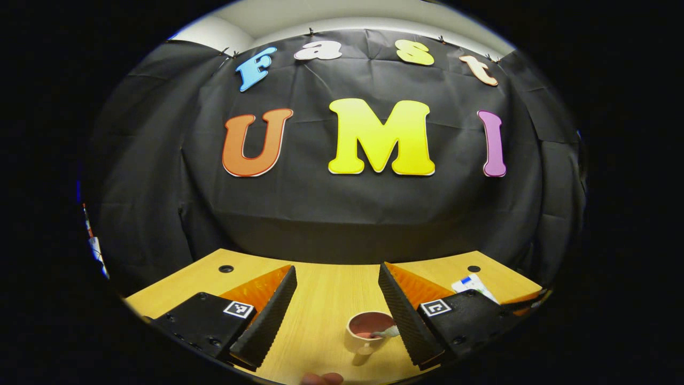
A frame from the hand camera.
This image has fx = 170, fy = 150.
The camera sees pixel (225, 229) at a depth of 470 mm.
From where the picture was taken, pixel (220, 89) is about 480 mm away.
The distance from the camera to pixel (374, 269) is 440 mm.
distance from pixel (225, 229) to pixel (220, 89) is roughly 706 mm
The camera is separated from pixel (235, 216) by 459 mm.
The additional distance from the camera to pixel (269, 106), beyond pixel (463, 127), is 69 mm.
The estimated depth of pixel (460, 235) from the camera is 447 mm.
